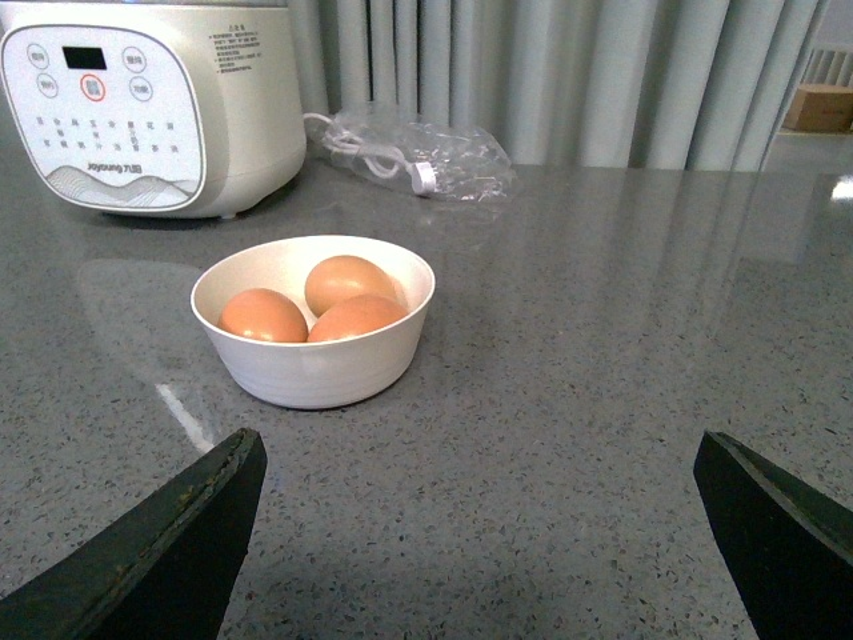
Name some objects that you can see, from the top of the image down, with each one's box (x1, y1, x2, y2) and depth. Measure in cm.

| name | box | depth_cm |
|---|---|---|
| white rice cooker | [0, 1, 305, 219] | 38.0 |
| clear plastic bag | [305, 103, 516, 201] | 58.3 |
| white power cord | [304, 113, 436, 195] | 58.9 |
| white bowl | [191, 235, 434, 409] | 23.3 |
| brown egg | [305, 255, 397, 317] | 28.1 |
| brown egg | [219, 288, 308, 343] | 24.8 |
| brown egg | [308, 295, 408, 343] | 24.3 |

